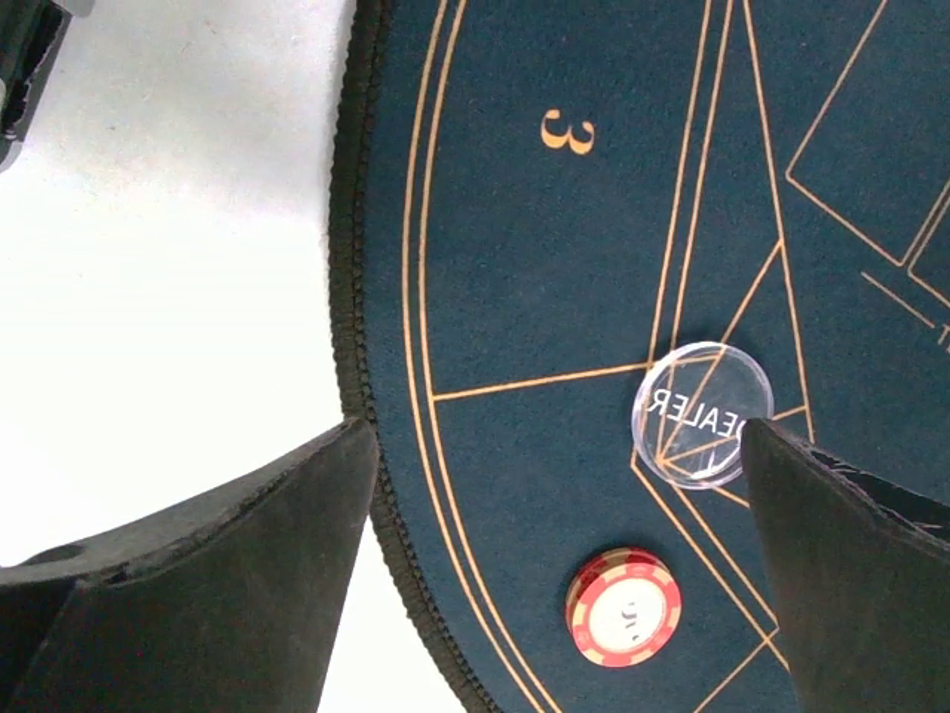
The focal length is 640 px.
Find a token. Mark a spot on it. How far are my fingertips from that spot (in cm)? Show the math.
Where the fingertips would meet: pixel (552, 434), depth ~ 14.9 cm
Token: pixel (621, 593), depth ~ 21.6 cm
Ahead = object depth - fingertip depth = 21.6 - 14.9 = 6.7 cm
Right of the fingertips ~ 2.2 cm
Down from the fingertips ~ 6.2 cm
Straight-line distance = sqrt(ahead**2 + right**2 + down**2) = sqrt(6.7**2 + 2.2**2 + 6.2**2) = 9.4 cm
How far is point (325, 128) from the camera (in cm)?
17.2
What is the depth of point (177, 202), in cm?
16.6
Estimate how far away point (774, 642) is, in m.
0.247
